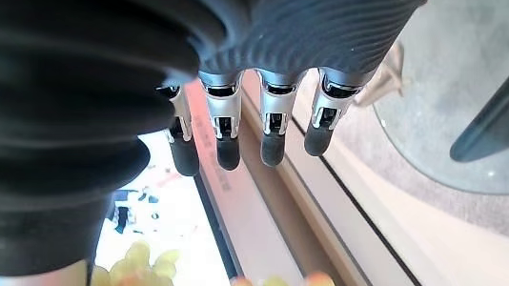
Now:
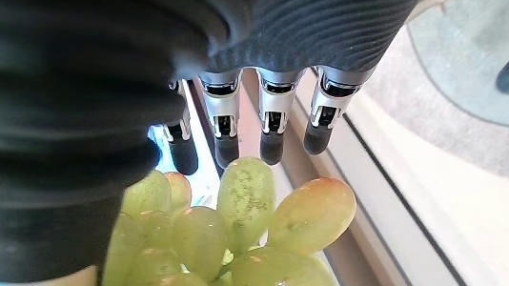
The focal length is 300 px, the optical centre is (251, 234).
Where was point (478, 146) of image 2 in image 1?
[446, 196]
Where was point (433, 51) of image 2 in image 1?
[395, 125]
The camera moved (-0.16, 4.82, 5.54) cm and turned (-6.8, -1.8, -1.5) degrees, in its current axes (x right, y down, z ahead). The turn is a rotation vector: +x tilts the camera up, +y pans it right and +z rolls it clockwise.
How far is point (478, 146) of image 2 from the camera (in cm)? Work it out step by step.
Same point in image 1: (446, 196)
Lens distortion: small
With the camera's turn undone = (446, 196) rotated by (6.8, 1.8, 1.5) degrees = (466, 163)
Parallax in y = 163 - 146 = 17 px
Pixels from centre = 163 - 234 = -71 px
Depth = (focal length · move down - pixels from centre · move ahead) / parallax = (300 · 4.82 - (-71) · 5.54) / 17 = (1446 - (-393.34)) / 17 = 1839.34 / 17 = 108.2 cm
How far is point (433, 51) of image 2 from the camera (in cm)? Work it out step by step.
Same point in image 1: (395, 125)
Lens distortion: small
With the camera's turn undone = (395, 125) rotated by (6.8, 1.8, 1.5) degrees = (418, 85)
Parallax in y = 85 - 51 = 34 px
Pixels from centre = 85 - 234 = -149 px
Depth = (focal length · move down - pixels from centre · move ahead) / parallax = (300 · 4.82 - (-149) · 5.54) / 34 = (1446 - (-825.46)) / 34 = 2271.46 / 34 = 66.8 cm
